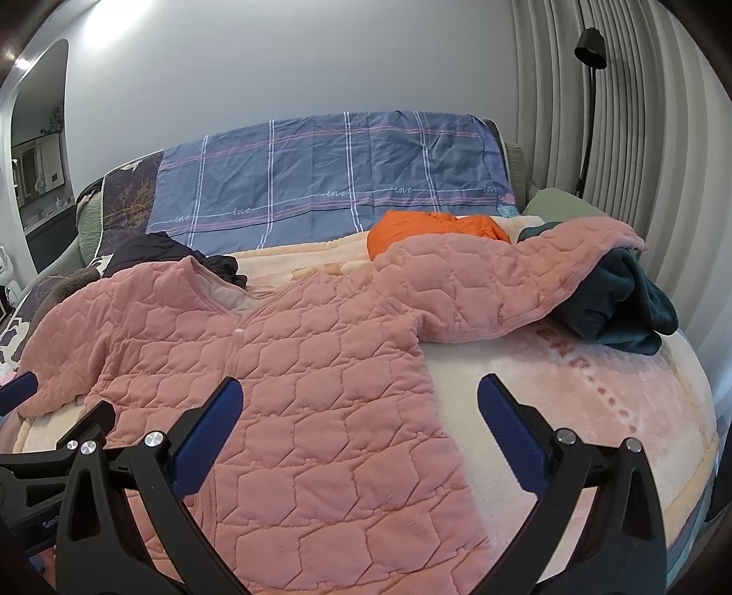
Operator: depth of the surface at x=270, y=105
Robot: around 39.4 inches
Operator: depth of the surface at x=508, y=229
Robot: around 25.8 inches
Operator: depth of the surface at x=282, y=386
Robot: around 10.6 inches
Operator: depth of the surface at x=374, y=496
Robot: around 6.9 inches
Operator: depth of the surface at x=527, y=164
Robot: around 48.1 inches
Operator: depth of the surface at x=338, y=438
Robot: around 8.7 inches
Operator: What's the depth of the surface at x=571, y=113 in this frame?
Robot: around 31.7 inches
